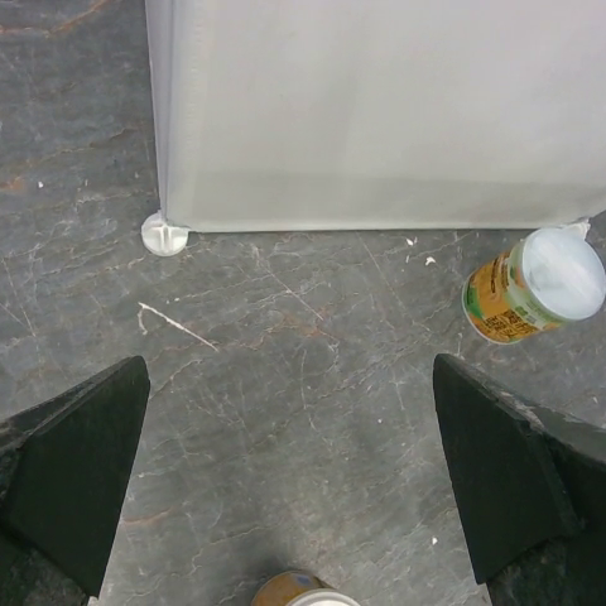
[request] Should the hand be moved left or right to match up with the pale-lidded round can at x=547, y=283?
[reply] Relative to the end effector, the pale-lidded round can at x=547, y=283 falls on the right.
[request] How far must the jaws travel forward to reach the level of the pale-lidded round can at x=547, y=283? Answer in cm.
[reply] In the gripper's forward direction, the gap from the tips to the pale-lidded round can at x=547, y=283 measures 16.4 centimeters.
